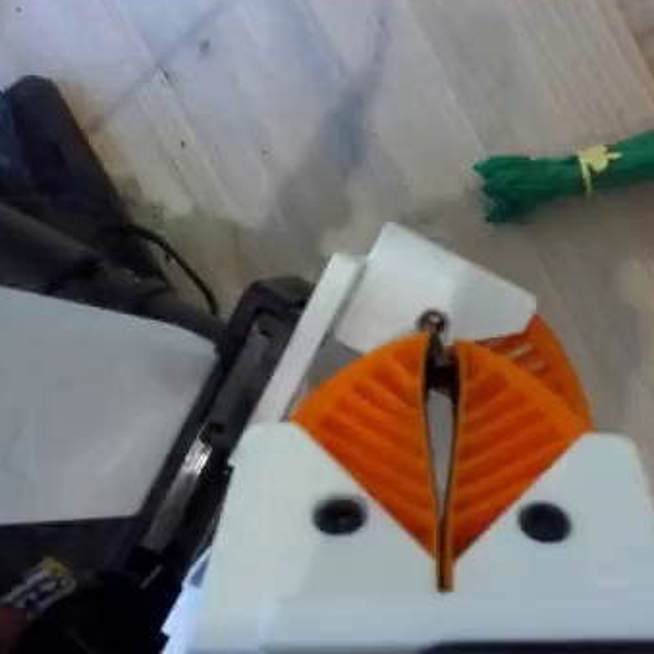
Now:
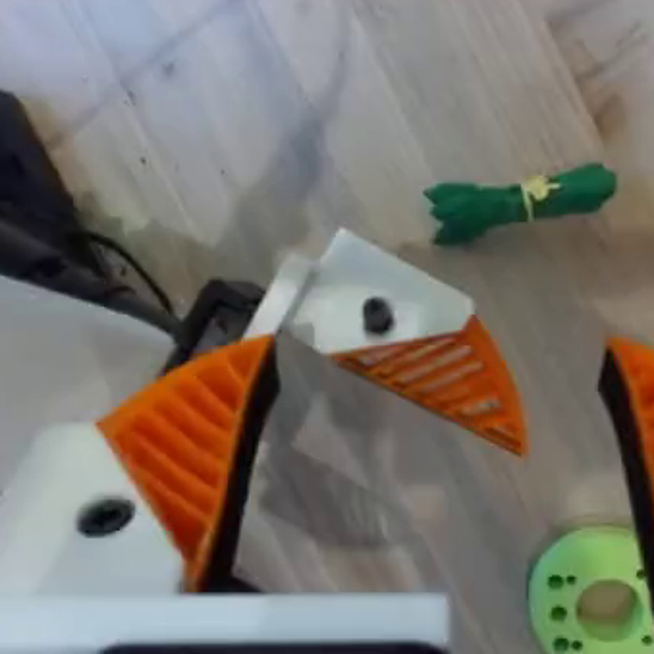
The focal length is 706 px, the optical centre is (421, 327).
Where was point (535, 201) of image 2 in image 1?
[594, 173]
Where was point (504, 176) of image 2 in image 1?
[559, 145]
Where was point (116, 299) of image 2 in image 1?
[156, 304]
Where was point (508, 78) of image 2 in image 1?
[562, 39]
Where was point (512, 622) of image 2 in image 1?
hidden
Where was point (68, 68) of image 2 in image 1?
[103, 50]
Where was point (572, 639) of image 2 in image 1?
hidden
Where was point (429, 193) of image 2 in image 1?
[479, 168]
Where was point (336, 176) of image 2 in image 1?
[381, 152]
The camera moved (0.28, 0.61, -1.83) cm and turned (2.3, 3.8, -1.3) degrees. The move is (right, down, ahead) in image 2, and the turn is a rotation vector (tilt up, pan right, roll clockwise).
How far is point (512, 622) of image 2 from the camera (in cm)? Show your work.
In image 1: hidden, so can't triangulate
Estimated depth ~ 42.8 cm
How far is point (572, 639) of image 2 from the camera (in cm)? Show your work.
In image 1: hidden, so can't triangulate
Estimated depth ~ 40.0 cm
